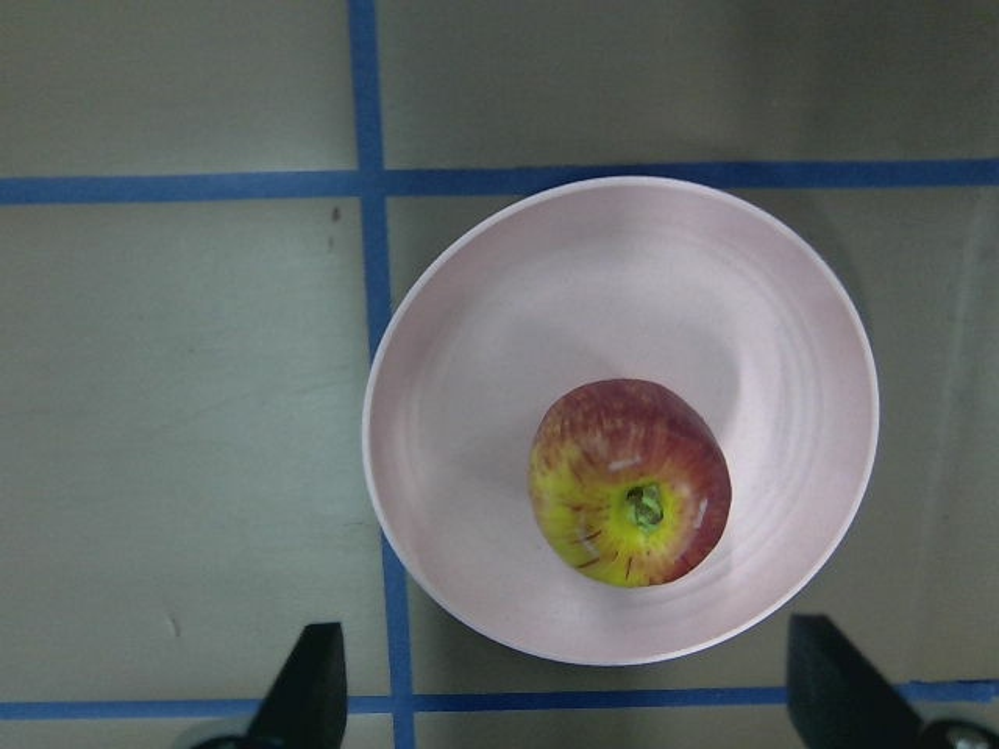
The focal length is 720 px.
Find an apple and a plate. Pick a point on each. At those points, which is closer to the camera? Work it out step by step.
Apple: pixel (629, 482), depth ≈ 23.3 cm
Plate: pixel (667, 281), depth ≈ 28.4 cm
Comparison: 23.3 < 28.4
Closer to the camera: apple
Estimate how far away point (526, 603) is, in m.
0.312
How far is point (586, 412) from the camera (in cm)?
24.6
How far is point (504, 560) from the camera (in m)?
0.313
